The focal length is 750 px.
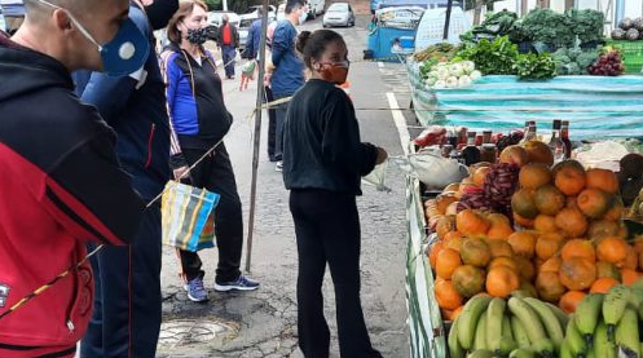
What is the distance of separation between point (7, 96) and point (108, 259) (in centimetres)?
156

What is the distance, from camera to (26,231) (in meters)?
2.03

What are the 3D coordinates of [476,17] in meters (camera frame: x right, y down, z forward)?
(3.43, -3.58, 17.09)

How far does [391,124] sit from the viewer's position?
50.3 feet

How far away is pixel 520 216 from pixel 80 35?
225cm

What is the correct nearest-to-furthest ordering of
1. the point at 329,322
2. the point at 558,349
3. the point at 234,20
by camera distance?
the point at 558,349
the point at 329,322
the point at 234,20

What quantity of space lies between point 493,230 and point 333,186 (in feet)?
3.78

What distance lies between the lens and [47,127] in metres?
1.93

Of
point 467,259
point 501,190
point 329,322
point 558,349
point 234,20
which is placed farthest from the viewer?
point 234,20

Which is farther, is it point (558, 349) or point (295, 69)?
point (295, 69)

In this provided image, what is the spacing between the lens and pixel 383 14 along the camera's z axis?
1221 inches

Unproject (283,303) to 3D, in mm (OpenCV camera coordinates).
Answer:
(-298, 983, 5915)

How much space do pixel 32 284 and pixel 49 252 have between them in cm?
10

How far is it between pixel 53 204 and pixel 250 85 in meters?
22.0

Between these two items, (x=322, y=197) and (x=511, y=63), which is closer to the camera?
(x=322, y=197)

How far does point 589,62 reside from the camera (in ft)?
35.8

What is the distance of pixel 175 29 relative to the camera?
5535mm

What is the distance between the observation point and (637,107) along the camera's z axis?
35.0 ft

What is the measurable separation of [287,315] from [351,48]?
106 feet

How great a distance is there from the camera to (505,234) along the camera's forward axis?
137 inches

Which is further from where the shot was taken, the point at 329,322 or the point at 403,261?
the point at 403,261

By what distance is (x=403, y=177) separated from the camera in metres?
10.6

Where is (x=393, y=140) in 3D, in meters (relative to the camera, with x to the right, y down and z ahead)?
(1.27, -0.68, 13.38)
